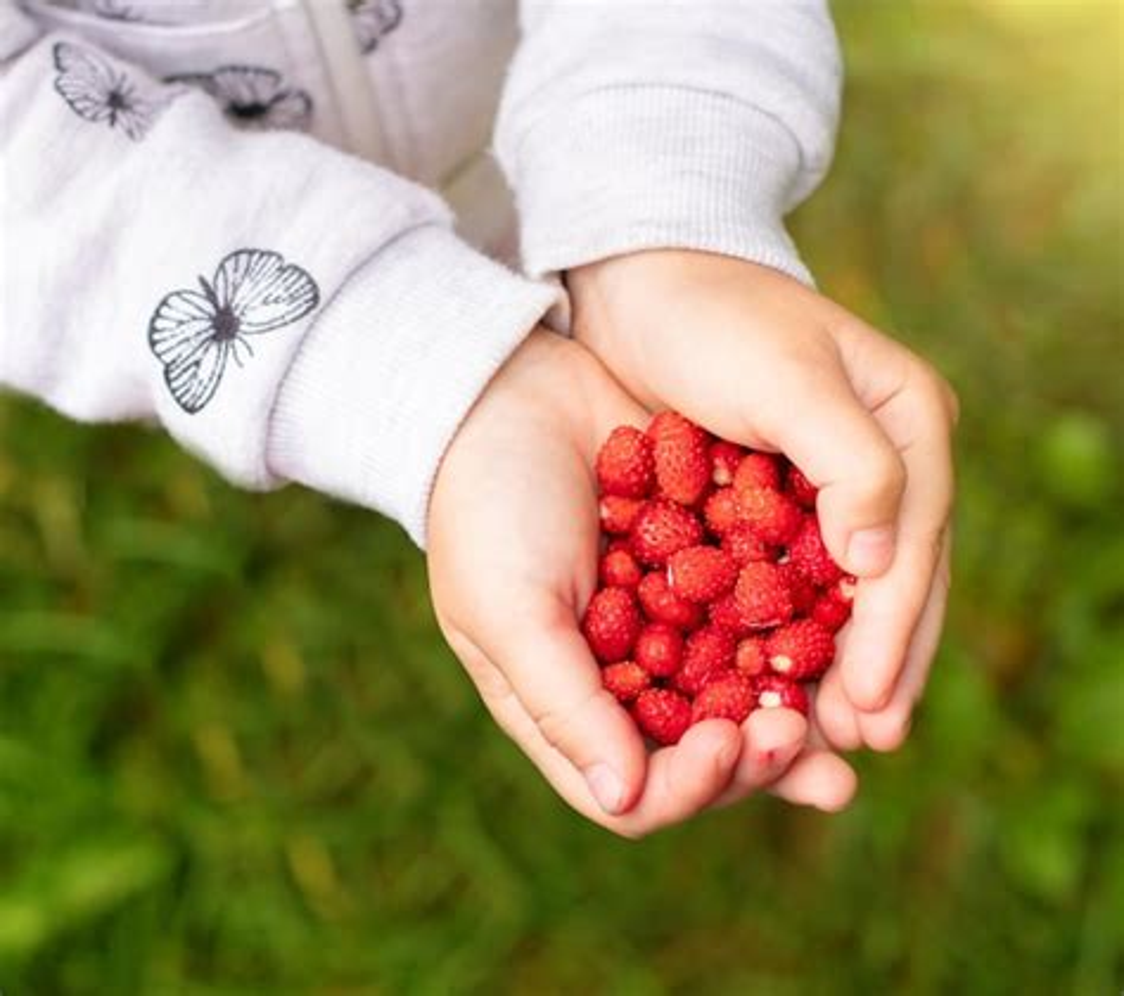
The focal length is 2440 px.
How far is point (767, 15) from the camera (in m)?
0.464
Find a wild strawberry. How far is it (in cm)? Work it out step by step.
Pixel: (679, 458)
Edges: (669, 413), (691, 503)
Apparent size = √((691 − 669)² + (503 − 413)²) = 93 px
True size ≈ 1.7 cm
Depth = focal length × true size / apparent size = 2440 × 1.7 / 93 = 44.6 cm
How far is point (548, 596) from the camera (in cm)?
42.8
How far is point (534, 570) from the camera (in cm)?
43.0
